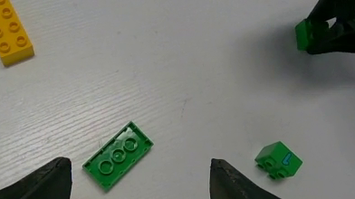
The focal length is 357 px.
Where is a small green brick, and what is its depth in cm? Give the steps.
Position in the image: (278, 159)
Endpoints: (262, 148), (293, 174)
Size in the image = √((293 − 262)² + (174 − 148)²) = 40 px
True size ≈ 4.0 cm
Depth = focal length × true size / size in the image = 357 × 4.0 / 40 = 35.7 cm
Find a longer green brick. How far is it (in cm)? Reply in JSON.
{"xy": [117, 157], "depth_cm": 33.7}
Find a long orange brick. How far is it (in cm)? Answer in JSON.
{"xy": [3, 27], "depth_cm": 33.2}
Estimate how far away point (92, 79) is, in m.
0.358
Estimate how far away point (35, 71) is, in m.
0.348
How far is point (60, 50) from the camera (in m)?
0.358
